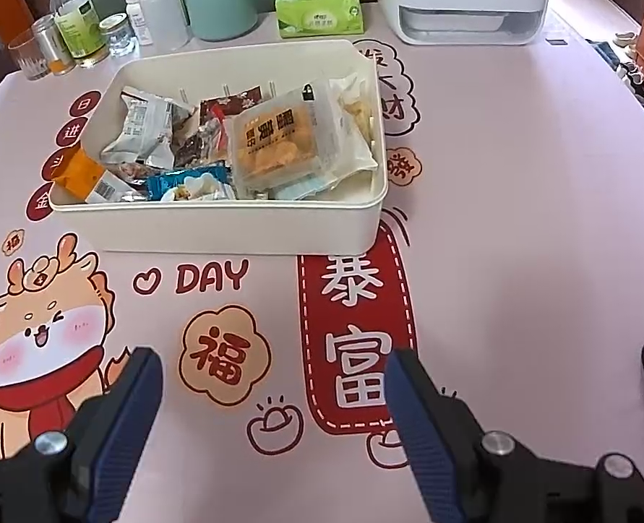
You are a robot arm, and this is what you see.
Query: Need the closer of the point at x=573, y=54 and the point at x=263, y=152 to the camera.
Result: point at x=263, y=152
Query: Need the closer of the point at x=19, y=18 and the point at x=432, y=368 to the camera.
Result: point at x=432, y=368
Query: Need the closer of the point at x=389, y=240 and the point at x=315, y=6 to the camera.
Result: point at x=389, y=240
